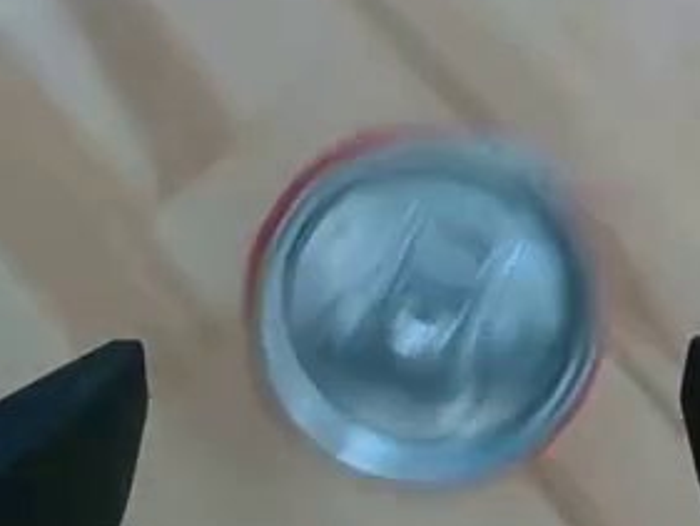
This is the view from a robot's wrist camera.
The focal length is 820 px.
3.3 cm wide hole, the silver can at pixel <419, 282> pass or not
nope
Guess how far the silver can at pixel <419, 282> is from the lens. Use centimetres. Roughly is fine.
13
